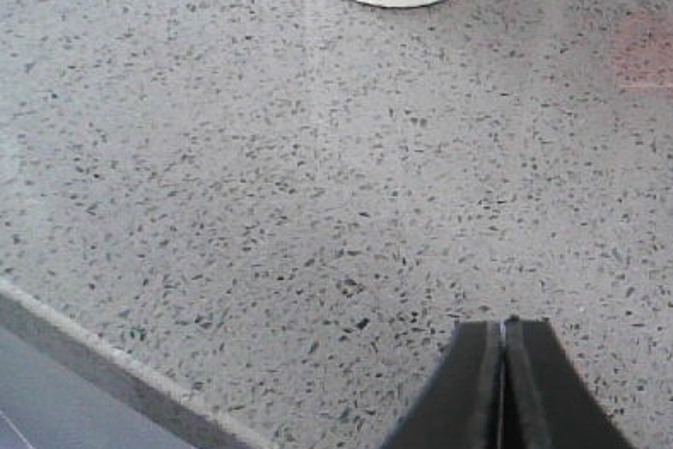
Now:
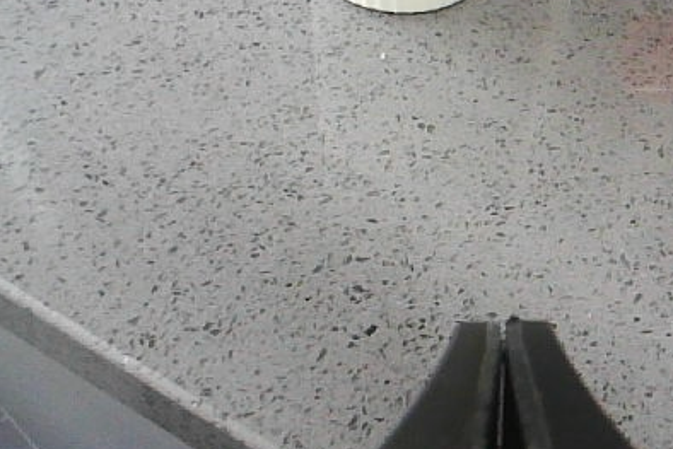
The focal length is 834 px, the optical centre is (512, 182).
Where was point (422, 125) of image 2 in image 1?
[415, 119]
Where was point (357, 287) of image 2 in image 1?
[349, 281]
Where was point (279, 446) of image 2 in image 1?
[270, 439]
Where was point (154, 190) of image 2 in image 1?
[145, 183]
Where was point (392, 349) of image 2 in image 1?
[383, 342]
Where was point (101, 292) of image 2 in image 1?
[92, 285]
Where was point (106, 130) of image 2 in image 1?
[97, 123]
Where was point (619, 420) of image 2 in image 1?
[611, 414]
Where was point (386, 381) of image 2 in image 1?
[378, 374]
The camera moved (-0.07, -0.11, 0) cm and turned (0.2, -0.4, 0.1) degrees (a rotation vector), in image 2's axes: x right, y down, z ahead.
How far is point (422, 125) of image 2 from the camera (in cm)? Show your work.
Same point in image 1: (415, 119)
Lens distortion: small
Corrected for the turn = (415, 119) rotated by (-0.2, 0.4, -0.1) degrees = (421, 122)
Shift in y = 122 - 125 = -3 px, too small to triangulate
Estimated depth ≈ 26.9 cm
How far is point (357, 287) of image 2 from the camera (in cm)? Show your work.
Same point in image 1: (349, 281)
Lens distortion: small
Corrected for the turn = (349, 281) rotated by (-0.2, 0.4, -0.1) degrees = (355, 284)
Shift in y = 284 - 287 = -3 px, too small to triangulate
Estimated depth ≈ 22.8 cm
